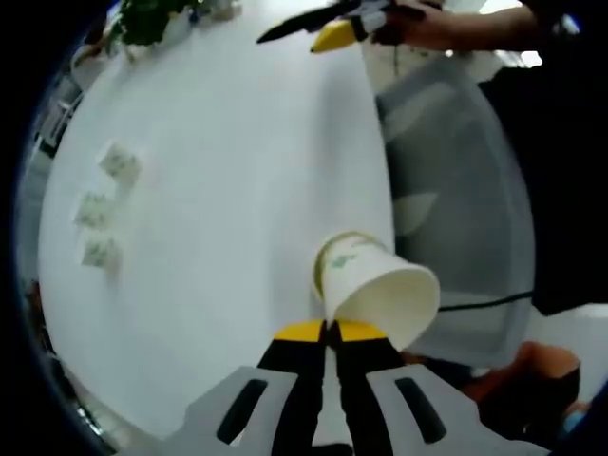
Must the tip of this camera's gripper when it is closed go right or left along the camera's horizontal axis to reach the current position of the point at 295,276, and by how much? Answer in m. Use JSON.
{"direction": "left", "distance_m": 0.032}

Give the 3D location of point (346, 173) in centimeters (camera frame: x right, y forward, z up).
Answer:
(2.9, 26.4, 8.1)

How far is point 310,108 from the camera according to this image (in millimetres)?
272

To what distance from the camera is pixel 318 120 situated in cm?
27.1

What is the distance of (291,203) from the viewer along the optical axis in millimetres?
247

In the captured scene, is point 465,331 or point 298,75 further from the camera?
point 298,75

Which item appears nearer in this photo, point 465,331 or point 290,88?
point 465,331

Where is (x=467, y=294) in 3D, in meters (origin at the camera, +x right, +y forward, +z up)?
(0.186, 0.206, -0.080)

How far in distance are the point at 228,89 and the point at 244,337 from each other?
1.280ft

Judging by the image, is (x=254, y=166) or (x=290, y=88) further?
(x=290, y=88)

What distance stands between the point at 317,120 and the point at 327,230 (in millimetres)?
168

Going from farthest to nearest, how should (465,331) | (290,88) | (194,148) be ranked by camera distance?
(290,88) > (194,148) > (465,331)

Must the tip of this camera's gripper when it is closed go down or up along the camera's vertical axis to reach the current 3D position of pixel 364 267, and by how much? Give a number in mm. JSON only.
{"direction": "up", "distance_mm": 31}

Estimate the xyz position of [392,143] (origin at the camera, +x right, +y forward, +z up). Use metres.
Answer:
(0.116, 0.308, 0.153)

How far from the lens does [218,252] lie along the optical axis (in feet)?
0.735

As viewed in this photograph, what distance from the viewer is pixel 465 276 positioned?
0.712ft

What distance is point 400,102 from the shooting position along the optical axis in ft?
0.906

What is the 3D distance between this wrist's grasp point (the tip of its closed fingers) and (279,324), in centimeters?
12.7

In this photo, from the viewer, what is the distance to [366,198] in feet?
0.865

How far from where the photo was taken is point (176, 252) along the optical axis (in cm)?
21.4

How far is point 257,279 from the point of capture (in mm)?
228

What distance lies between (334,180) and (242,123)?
0.541 feet

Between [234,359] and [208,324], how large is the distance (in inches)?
2.24

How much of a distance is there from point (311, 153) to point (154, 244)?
259 millimetres

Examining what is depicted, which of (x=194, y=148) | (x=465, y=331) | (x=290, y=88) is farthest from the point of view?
(x=290, y=88)

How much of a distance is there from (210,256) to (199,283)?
38mm

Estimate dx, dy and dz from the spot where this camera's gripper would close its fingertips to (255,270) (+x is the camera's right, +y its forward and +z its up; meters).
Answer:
(-0.081, 0.105, 0.007)
